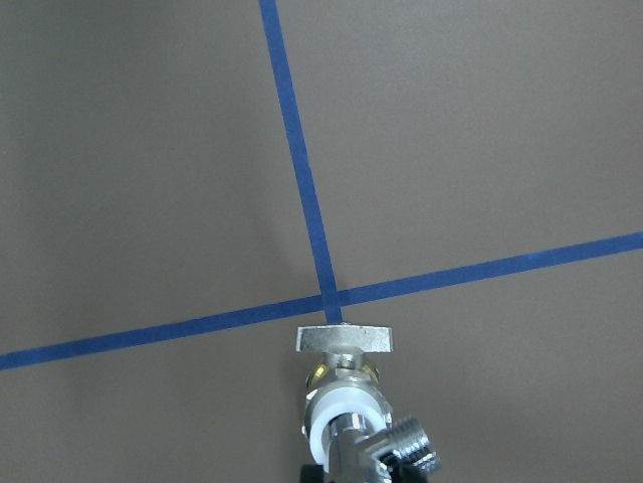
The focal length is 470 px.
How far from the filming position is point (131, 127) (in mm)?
294

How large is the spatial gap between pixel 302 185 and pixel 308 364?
112 millimetres

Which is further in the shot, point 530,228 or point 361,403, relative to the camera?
point 530,228

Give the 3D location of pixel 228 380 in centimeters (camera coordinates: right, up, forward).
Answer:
(-5.8, -8.9, 29.5)

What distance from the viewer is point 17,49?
0.295m

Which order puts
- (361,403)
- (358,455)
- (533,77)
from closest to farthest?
(358,455)
(361,403)
(533,77)

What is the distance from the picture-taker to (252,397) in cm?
29.4

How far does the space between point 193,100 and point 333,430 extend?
8.33 inches

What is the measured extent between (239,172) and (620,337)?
0.846ft

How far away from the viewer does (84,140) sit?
29.5cm

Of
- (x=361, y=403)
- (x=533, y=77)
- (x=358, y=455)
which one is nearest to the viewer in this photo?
(x=358, y=455)

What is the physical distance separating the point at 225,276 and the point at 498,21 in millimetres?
232

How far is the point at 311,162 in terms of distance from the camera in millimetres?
291

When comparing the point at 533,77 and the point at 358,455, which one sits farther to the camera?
the point at 533,77

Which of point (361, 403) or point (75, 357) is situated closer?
point (361, 403)

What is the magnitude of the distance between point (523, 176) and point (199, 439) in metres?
0.262

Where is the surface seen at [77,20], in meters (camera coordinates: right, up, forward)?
(-0.154, 0.139, 0.294)

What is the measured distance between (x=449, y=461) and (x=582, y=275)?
0.142 m

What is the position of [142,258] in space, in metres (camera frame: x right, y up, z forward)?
(-0.113, -0.011, 0.295)

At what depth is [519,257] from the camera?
289mm

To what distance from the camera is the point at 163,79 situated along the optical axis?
0.293m

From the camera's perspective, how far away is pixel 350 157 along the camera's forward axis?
0.953ft

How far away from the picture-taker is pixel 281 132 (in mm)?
291
